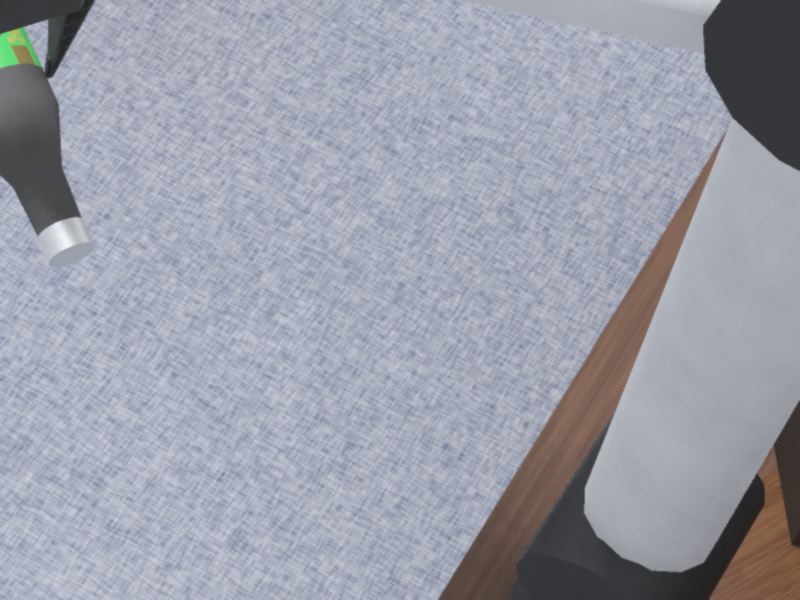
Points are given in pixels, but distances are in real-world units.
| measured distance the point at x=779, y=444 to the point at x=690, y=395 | 0.50 metres |
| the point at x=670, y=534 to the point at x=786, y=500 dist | 0.35 metres |
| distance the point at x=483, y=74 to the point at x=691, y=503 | 1.52 metres |
